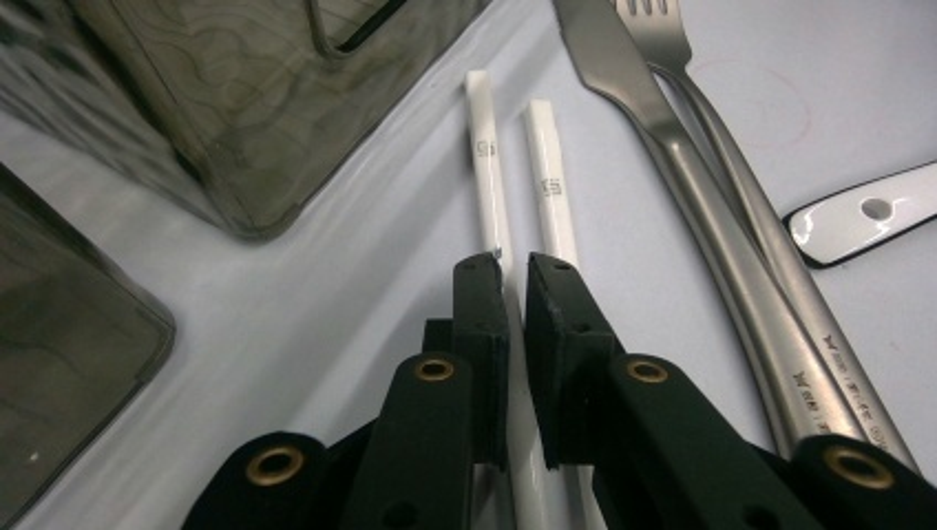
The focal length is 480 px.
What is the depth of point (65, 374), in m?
0.084
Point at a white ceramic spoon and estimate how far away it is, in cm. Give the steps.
Position in the image: (849, 221)
Edges: (858, 186), (881, 241)
Apparent size = sqrt((881 - 858)^2 + (241 - 186)^2) = 60 px
True size ≈ 1.5 cm
Distance = focal length * true size / apparent size = 480 * 1.5 / 60 = 12.0 cm
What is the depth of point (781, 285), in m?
0.120
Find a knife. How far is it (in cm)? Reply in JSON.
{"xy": [812, 409], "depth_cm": 10.2}
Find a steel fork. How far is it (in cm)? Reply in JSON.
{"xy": [745, 195], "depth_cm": 13.1}
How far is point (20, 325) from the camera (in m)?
0.072
